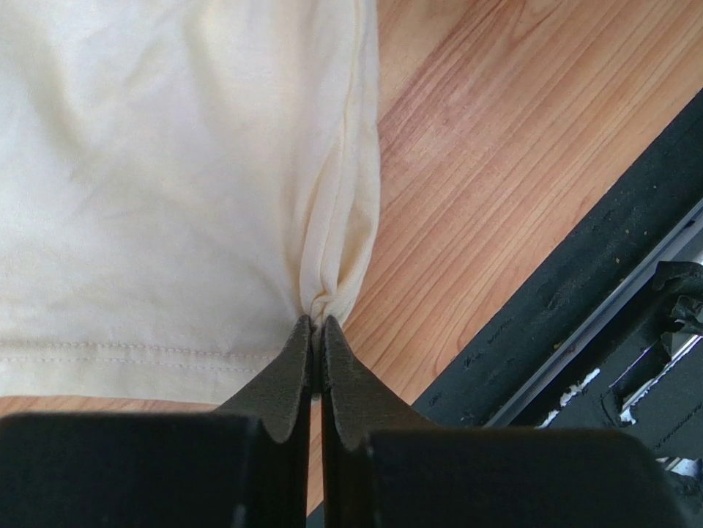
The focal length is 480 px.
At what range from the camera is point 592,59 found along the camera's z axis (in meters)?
0.14

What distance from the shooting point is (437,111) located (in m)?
0.14

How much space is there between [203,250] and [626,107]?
0.443 ft

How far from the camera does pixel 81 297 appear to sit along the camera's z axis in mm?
142

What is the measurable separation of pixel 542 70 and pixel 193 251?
0.12 metres

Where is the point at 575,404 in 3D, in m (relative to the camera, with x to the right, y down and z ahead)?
(0.075, 0.047, 0.164)

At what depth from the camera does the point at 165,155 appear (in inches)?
5.35

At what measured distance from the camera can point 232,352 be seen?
0.490 feet

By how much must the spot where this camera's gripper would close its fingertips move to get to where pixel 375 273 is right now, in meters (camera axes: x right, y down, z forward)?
(0.018, -0.017, 0.004)

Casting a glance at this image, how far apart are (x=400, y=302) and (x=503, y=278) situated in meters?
0.03

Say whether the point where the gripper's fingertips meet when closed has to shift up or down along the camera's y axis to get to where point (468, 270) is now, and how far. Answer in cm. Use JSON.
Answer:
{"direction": "up", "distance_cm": 1.8}

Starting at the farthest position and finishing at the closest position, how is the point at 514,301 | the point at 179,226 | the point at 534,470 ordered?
the point at 514,301 → the point at 179,226 → the point at 534,470

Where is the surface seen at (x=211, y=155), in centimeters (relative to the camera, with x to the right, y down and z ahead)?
(-4.1, -3.2, 13.7)

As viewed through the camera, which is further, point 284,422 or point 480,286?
point 480,286

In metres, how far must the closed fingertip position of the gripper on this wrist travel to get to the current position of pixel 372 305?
0.02

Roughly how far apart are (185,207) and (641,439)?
0.17 metres

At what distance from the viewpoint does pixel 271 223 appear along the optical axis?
14.0 cm

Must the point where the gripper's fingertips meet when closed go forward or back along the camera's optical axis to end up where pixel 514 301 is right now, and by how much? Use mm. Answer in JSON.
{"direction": "forward", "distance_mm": 24}

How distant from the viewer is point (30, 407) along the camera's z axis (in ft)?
0.49

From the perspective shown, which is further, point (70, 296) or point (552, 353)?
point (552, 353)

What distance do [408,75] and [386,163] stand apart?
1.03 inches

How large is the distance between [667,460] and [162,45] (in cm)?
21.1

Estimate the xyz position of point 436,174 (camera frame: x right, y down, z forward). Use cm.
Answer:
(2.5, -2.7, 14.7)

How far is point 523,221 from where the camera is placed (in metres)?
0.15

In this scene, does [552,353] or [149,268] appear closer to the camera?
[149,268]

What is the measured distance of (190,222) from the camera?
0.14 m

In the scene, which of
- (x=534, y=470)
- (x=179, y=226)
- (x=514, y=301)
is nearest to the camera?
(x=534, y=470)
